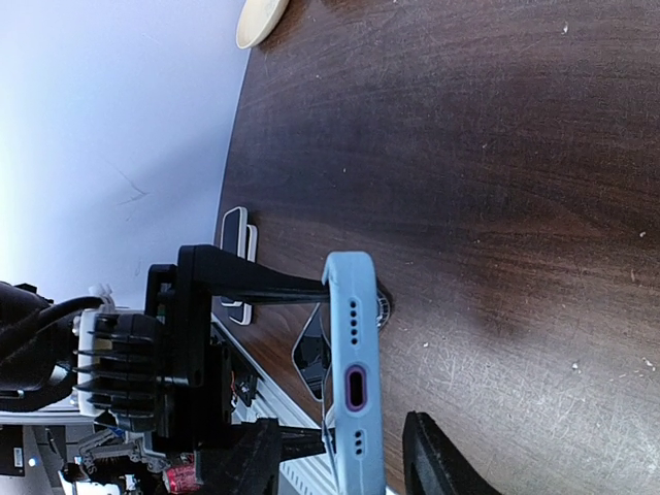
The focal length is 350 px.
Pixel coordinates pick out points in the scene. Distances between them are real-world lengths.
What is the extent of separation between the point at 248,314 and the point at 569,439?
43.8 cm

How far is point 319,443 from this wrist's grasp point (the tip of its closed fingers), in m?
0.07

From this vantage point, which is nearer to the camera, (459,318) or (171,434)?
(171,434)

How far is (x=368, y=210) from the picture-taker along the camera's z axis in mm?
331

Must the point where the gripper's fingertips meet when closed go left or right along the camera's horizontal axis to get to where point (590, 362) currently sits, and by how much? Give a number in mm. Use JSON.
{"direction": "right", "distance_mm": 154}

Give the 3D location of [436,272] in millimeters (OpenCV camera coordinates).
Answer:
(80, 21, 266)

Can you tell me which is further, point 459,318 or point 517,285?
point 459,318

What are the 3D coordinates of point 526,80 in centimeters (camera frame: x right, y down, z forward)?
(13.8, -11.9, 20.8)

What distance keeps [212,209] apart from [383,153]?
1.594 ft

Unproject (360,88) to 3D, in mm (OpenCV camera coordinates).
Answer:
(27, -169, 350)

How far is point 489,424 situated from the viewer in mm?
215

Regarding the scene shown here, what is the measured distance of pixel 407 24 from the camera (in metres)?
0.30

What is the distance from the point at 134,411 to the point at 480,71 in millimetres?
298

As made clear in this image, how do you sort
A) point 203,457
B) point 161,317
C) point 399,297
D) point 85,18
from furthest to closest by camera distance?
point 85,18 > point 399,297 > point 161,317 > point 203,457

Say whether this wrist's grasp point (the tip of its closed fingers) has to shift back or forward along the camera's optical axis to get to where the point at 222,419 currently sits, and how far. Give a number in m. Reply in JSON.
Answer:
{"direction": "forward", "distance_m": 0.065}

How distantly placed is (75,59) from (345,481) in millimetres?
743

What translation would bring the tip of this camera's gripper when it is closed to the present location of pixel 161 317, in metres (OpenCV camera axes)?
(-0.089, -0.019, 0.066)

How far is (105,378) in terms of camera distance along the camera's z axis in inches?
3.12

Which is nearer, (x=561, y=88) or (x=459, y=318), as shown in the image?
(x=561, y=88)

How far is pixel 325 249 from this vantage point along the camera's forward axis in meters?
0.38

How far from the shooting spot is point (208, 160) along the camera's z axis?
67.4 centimetres

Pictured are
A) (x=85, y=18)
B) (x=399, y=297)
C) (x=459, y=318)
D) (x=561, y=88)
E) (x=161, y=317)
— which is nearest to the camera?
(x=161, y=317)

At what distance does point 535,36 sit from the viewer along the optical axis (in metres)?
0.20

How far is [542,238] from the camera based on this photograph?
0.656 ft

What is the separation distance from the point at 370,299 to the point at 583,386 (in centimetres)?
18.4

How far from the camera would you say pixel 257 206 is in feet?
1.70

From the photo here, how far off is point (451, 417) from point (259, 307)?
1.069ft
